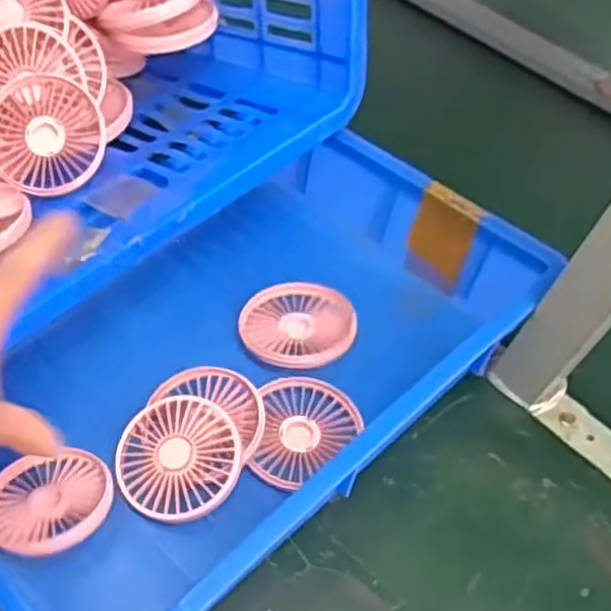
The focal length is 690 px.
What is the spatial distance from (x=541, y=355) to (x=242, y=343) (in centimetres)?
20.9

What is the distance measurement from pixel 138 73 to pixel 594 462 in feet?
1.62

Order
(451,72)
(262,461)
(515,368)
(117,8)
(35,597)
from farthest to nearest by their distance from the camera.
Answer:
(451,72) > (117,8) > (515,368) > (262,461) > (35,597)

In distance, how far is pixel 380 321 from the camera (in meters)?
0.56

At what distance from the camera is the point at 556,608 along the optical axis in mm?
448

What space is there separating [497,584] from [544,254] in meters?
0.23

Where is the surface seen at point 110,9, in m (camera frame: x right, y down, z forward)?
(-0.160, -0.226, 0.588)

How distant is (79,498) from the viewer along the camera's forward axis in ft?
1.37

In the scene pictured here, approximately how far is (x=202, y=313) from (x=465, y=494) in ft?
0.78

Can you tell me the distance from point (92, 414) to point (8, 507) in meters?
0.10

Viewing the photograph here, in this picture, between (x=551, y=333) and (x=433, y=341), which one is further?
(x=433, y=341)

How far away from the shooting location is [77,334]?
525mm

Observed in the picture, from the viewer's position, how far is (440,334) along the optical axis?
1.872 ft

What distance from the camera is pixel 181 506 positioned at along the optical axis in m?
0.43

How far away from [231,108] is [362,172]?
0.12 m

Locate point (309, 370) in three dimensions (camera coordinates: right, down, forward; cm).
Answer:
(0.1, 5.2, 52.0)

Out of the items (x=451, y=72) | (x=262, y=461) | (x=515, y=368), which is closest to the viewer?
(x=262, y=461)

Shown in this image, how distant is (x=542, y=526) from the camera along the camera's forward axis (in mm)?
487

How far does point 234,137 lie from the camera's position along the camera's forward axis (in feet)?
1.91

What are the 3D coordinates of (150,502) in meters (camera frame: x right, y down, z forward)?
(-0.102, 0.132, 0.433)

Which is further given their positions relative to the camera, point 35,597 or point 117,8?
point 117,8

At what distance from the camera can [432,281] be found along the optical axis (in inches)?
23.92

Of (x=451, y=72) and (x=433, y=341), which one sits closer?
(x=433, y=341)
